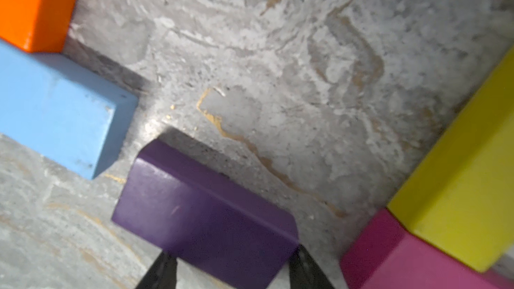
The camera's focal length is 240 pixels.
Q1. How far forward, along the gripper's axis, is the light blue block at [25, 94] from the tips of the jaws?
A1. 0.8 centimeters

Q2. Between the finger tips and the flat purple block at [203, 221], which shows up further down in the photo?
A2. the finger tips

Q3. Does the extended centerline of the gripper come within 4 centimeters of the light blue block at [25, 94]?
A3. no

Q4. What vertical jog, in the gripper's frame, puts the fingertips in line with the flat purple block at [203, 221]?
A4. up 2.4 centimeters

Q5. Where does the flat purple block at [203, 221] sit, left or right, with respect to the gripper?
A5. left

